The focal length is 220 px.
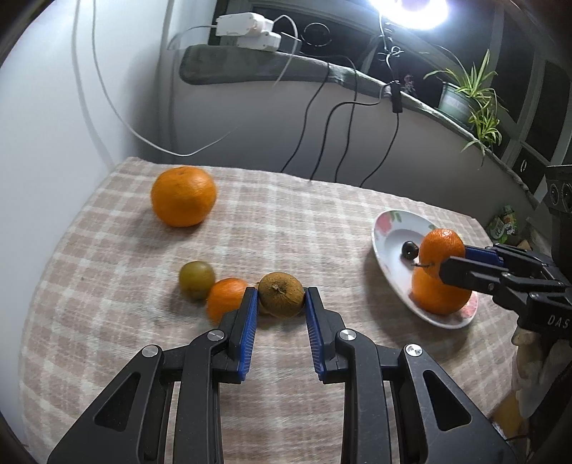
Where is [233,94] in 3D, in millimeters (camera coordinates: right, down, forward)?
(-95, -281, 357)

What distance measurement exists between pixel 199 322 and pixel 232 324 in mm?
86

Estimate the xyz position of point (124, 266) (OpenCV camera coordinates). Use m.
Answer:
(-0.151, 0.028, 0.171)

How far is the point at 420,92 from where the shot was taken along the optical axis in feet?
2.735

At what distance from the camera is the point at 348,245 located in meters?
0.253

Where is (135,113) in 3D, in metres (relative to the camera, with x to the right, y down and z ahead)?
(-0.263, -0.223, 0.284)

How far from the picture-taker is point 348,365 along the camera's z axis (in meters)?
0.067

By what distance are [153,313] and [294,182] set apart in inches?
10.20

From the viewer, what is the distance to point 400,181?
1.651 feet

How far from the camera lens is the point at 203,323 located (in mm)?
156

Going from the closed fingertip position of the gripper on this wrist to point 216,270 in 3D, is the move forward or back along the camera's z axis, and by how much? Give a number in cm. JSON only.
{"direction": "forward", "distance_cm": 6.5}

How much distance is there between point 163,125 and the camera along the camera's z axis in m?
0.390

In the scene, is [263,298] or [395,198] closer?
[263,298]

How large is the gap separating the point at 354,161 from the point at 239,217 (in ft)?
1.137

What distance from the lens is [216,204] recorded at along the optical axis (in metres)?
0.259

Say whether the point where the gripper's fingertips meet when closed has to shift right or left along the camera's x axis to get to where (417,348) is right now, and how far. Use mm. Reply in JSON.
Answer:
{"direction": "right", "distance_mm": 52}

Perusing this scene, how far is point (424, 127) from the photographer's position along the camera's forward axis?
0.393 m

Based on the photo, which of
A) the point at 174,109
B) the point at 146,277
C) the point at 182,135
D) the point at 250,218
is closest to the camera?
the point at 146,277

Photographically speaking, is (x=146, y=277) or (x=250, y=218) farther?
(x=250, y=218)

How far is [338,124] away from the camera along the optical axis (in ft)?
1.340

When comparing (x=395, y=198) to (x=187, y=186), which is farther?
(x=395, y=198)

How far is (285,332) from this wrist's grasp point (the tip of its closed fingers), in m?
0.055

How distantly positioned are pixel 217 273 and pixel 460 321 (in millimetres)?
257

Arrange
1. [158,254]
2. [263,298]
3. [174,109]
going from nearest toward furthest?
[263,298]
[158,254]
[174,109]

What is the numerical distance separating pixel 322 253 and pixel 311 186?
0.134 metres

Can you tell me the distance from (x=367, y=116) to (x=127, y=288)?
499mm

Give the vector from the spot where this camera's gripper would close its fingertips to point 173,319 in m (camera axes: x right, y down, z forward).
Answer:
(-0.086, 0.031, 0.021)
